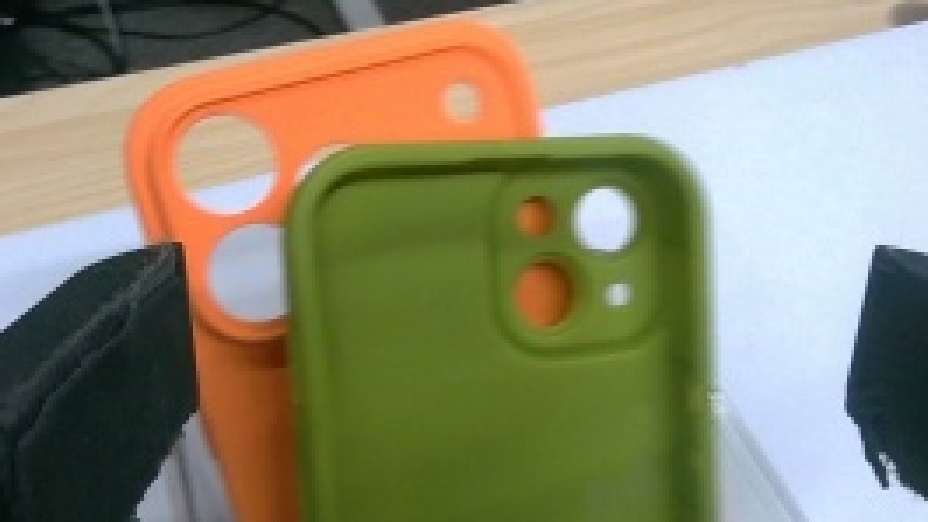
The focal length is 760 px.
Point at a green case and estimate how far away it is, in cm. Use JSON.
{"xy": [502, 387], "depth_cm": 13.5}
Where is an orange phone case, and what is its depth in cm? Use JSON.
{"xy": [414, 82], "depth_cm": 13.9}
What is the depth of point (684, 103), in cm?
31.2
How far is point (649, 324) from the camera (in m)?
0.142
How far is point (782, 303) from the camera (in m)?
0.251
